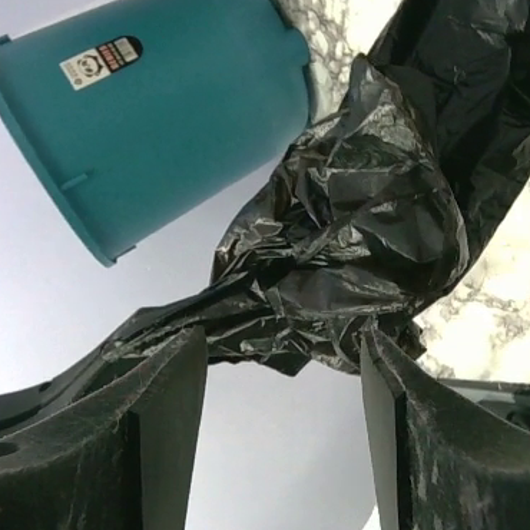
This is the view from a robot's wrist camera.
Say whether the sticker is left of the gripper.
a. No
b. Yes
b.
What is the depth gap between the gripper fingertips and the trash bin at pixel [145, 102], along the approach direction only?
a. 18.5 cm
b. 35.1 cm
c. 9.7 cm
b.
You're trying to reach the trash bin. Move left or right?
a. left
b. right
a.
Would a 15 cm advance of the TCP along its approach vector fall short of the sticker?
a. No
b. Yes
b.
